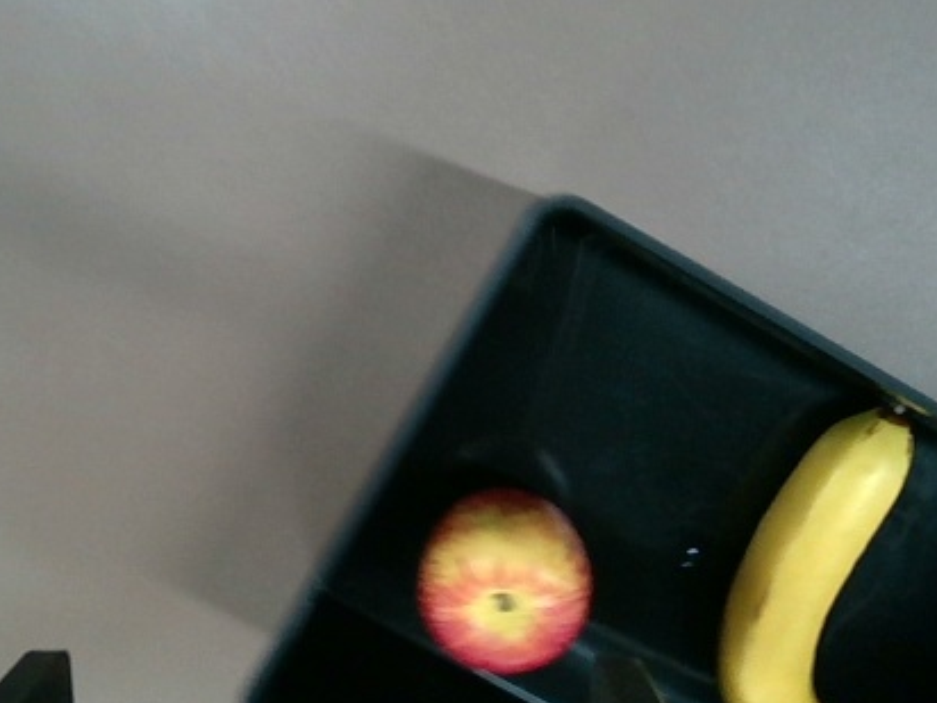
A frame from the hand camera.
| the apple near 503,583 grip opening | 73 millimeters. |
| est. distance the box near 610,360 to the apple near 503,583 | 111 millimeters. |
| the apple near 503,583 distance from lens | 361 millimeters. |
